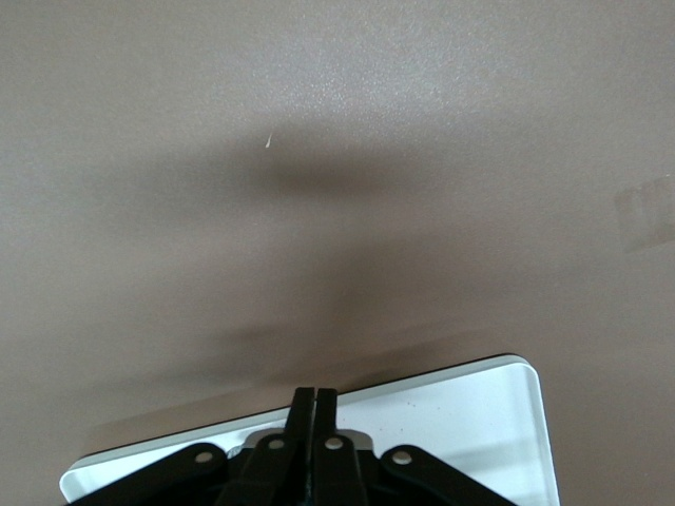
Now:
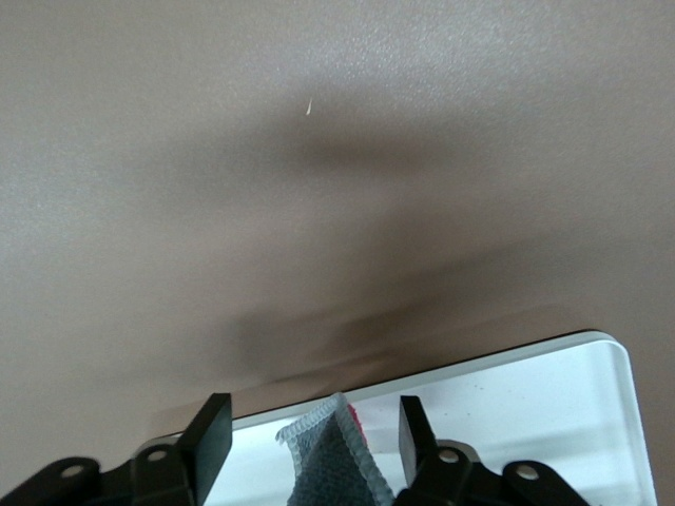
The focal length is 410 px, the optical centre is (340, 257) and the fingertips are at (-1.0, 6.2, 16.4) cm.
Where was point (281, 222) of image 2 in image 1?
[235, 244]
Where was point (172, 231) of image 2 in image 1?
[127, 245]
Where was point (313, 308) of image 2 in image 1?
[261, 325]
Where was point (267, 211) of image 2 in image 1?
[223, 232]
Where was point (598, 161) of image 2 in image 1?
[517, 208]
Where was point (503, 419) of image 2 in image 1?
[432, 434]
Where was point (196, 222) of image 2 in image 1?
[152, 239]
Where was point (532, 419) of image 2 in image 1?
[457, 434]
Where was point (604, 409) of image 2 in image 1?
[520, 426]
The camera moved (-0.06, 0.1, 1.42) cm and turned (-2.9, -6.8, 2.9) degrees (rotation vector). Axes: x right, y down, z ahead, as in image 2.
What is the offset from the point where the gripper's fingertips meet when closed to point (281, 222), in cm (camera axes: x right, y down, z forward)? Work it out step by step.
Match in image 1: (235, 244)
Lens distortion: small
Without the rotation = (235, 244) rotated by (2.9, 6.8, -2.9) degrees = (284, 228)
Parallax in y = 228 - 222 = 6 px, too small to triangulate
Depth by eye ≈ 16.7 cm
Right of the camera = (x - centre x) · depth / focal length = (281 - 340) · 16.7 / 410 = -2.4 cm
Down from the camera = (y - centre y) · depth / focal length = (222 - 257) · 16.7 / 410 = -1.4 cm
From the fingertips = (right, down, depth) - fingertips = (-2.4, -1.4, 16.7) - (-1.0, 6.2, 16.4) = (-1.4, -7.6, 0.3) cm
Between the fingers? no
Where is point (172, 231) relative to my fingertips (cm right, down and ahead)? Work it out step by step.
Match in image 1: (127, 245)
Lens distortion: small
Without the rotation = (127, 245) rotated by (2.9, 6.8, -2.9) degrees = (184, 234)
Parallax in x = 184 - 172 = 12 px
Pixels from centre = 184 - 340 = -156 px
Depth = (focal length · move right - pixels from centre · move ahead) / parallax = (410 · (-0.06) - (-156) · 1.42) / 12 = (-24.6 - (-221.52)) / 12 = 196.92 / 12 = 16.4 cm
Right of the camera = (x - centre x) · depth / focal length = (172 - 340) · 16.4 / 410 = -6.7 cm
Down from the camera = (y - centre y) · depth / focal length = (231 - 257) · 16.4 / 410 = -1.0 cm
From the fingertips = (right, down, depth) - fingertips = (-6.7, -1.0, 16.4) - (-1.0, 6.2, 16.4) = (-5.7, -7.2, 0.0) cm
Between the fingers? no
